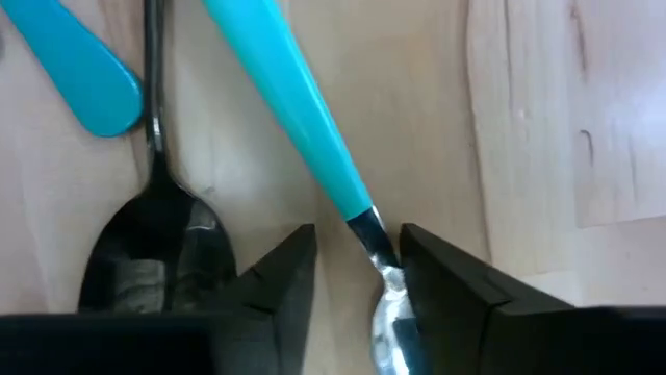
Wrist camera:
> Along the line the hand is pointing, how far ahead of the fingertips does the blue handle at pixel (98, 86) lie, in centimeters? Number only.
0.6
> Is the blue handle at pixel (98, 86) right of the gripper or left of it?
left
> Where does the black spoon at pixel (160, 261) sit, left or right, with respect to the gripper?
left
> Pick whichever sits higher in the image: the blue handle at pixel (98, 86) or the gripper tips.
the blue handle at pixel (98, 86)
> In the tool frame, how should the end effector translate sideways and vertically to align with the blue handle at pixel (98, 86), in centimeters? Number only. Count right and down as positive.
[-7.8, -4.8]
